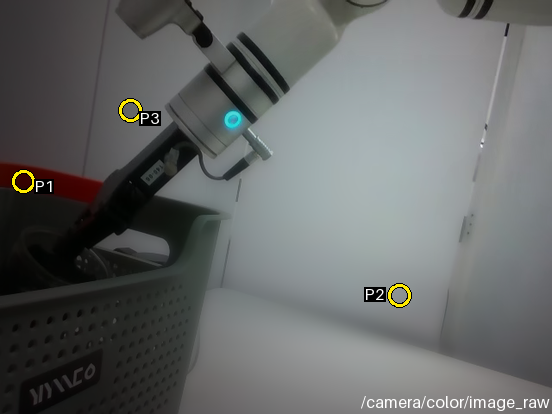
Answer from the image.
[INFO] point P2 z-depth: 34.8 inches
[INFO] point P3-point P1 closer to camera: point P1
